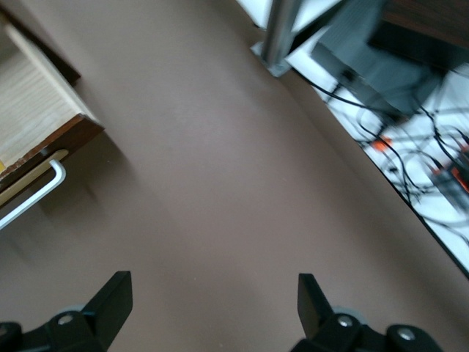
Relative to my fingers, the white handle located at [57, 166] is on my left.
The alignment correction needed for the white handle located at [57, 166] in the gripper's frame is 24.2 cm to the left and 4.7 cm up.
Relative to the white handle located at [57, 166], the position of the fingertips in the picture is lower.
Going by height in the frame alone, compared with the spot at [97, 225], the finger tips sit lower.
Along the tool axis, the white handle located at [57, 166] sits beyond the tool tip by 24.6 cm.
